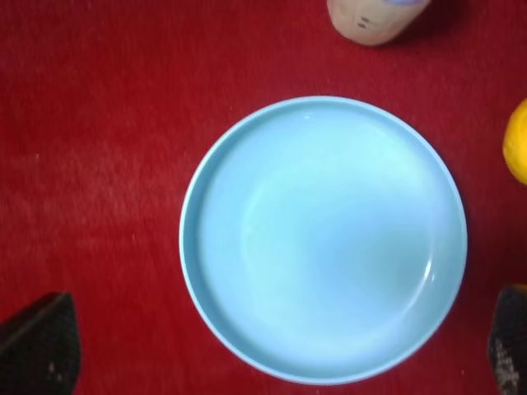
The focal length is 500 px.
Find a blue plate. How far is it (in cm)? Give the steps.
Location: (322, 239)
Endpoints: (179, 240), (467, 240)
Apparent span = 467 - 179 = 288 px
True span: about 21.1 cm
Depth = focal length * true span / apparent span = 500 * 21.1 / 288 = 36.6 cm
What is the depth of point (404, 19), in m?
0.325
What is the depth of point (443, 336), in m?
0.407
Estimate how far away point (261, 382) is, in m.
0.410
